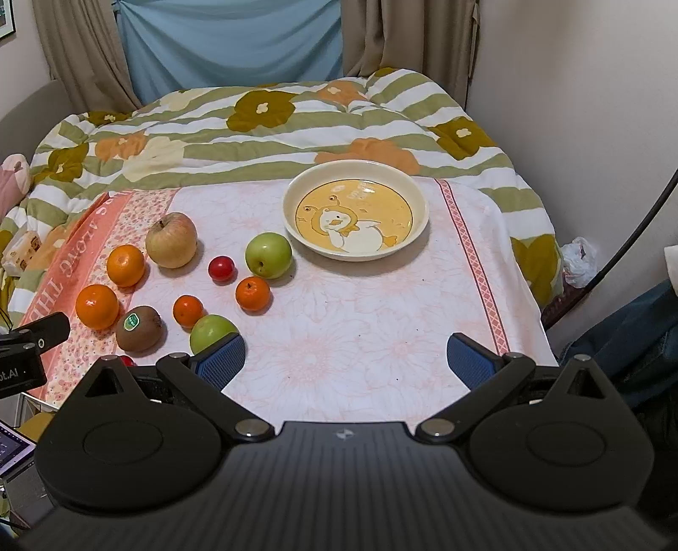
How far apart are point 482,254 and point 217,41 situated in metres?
1.58

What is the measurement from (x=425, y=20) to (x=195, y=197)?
1.30 meters

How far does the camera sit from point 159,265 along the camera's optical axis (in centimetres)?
36.5

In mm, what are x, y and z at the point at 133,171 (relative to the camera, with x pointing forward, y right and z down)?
(854, -695, -297)

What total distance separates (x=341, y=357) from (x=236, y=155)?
770 mm

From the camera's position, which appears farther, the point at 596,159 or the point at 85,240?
the point at 596,159

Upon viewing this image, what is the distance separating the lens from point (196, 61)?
1264 mm

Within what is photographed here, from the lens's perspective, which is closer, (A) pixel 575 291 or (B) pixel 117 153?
(A) pixel 575 291

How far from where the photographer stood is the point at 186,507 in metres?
0.03

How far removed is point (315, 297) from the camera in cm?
36.0

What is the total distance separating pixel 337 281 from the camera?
375 mm

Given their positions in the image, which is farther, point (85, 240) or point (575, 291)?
point (575, 291)

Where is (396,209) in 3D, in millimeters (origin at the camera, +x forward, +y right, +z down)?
(445, 77, -74)

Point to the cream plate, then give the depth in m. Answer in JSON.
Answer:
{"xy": [418, 221], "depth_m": 0.412}

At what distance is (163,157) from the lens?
869mm

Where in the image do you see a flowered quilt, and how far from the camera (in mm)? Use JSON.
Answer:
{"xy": [254, 140], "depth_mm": 906}

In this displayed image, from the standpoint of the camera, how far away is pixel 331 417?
27.1cm

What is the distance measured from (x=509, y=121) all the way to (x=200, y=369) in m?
1.37

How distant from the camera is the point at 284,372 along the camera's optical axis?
0.30 m
